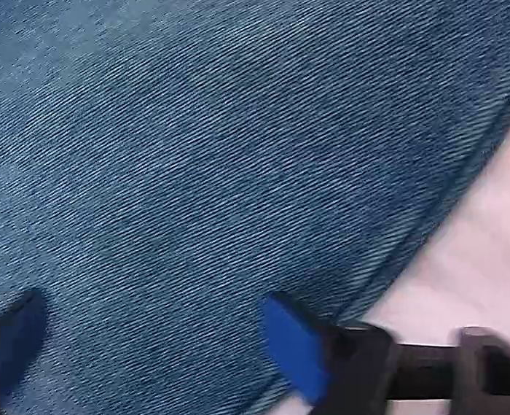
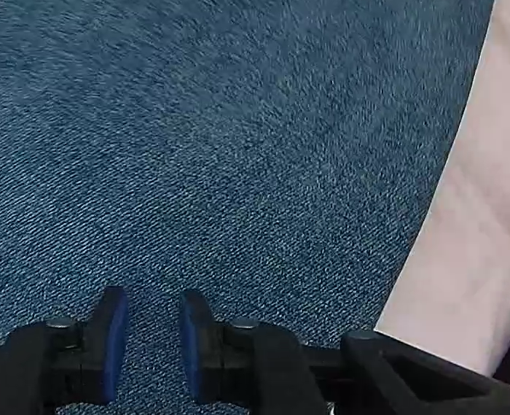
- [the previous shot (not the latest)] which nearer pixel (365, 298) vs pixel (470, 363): Pixel (470, 363).
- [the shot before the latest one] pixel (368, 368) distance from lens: 89 millimeters.
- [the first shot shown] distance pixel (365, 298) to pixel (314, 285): 15 millimeters.
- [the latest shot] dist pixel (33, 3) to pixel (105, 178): 68 millimeters.
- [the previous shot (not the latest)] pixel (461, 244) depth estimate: 140 millimeters.
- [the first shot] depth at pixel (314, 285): 151 millimeters.
